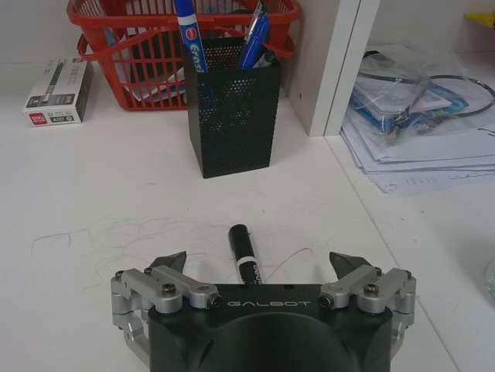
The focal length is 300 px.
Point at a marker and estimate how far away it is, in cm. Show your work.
Position in the image: (241, 246)
Edge pixels: (234, 258), (253, 253)
Size in the image = sqrt((253 - 234)**2 + (258 - 253)**2) = 20 px
True size ~ 1.5 cm
Distance from the camera = focal length * true size / size in the image = 300 * 1.5 / 20 = 22.5 cm
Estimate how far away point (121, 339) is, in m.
0.199
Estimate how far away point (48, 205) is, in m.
0.275
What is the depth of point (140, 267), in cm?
23.6
